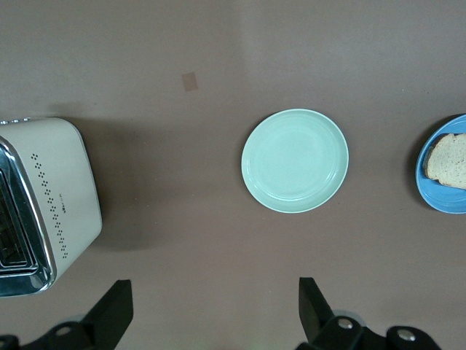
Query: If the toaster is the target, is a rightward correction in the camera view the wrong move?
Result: yes
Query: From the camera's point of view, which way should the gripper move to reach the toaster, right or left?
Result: left
